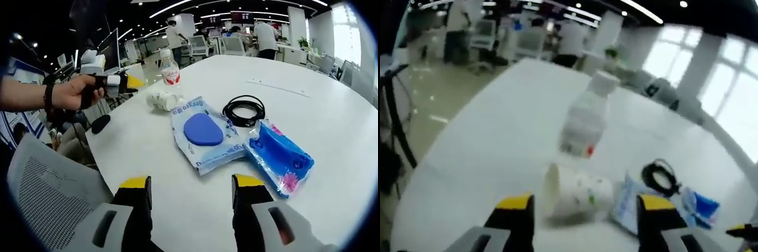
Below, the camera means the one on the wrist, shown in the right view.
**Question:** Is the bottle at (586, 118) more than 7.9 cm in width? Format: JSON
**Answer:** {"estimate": false}

